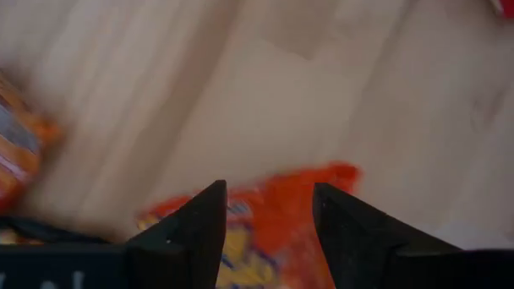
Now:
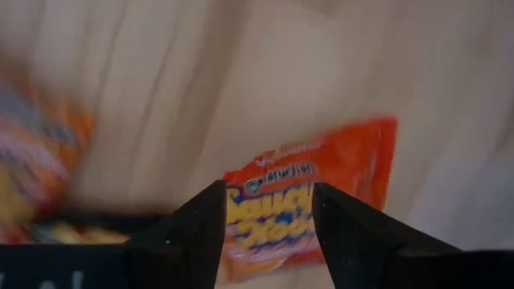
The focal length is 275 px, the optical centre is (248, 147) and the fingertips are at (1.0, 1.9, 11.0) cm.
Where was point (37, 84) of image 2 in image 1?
[32, 95]
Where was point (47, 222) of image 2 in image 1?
out of view
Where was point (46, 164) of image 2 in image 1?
[7, 167]
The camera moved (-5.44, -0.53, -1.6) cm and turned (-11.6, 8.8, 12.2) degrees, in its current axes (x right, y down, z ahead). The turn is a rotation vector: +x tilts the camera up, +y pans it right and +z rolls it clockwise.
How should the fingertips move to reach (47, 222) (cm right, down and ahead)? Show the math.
In image 1: out of view, so can't triangulate
Estimated depth ≈ 19.4 cm
Right of the camera ≈ -14.4 cm
Down from the camera ≈ 5.4 cm
Offset = (right, down, depth) - fingertips = (-14.4, 5.4, 19.4) - (1.0, 1.9, 11.0) = (-15.4, 3.5, 8.4) cm
Between the fingers? no
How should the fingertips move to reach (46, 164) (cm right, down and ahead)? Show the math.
In image 1: (7, 167)
Lens distortion: small
Without the rotation = (7, 167) rotated by (11.6, -8.8, -12.2) degrees = (-69, 173)
Parallax in x = -69 - 46 = -115 px
Pixels from centre = -69 - 248 = -317 px
Depth = (focal length * move right - pixels from centre * move ahead) / parallax = (275 * (-5.44) - (-317) * (-1.6)) / (-115) = (-1496 - 507.2) / (-115) = -2003.2 / (-115) = 17.4 cm
Right of the camera = (x - centre x) * depth / focal length = (46 - 248) * 17.4 / 275 = -12.8 cm
Down from the camera = (y - centre y) * depth / focal length = (164 - 147) * 17.4 / 275 = 1.1 cm
Offset = (right, down, depth) - fingertips = (-12.8, 1.1, 17.4) - (1.0, 1.9, 11.0) = (-13.8, -0.8, 6.4) cm
Between the fingers? no
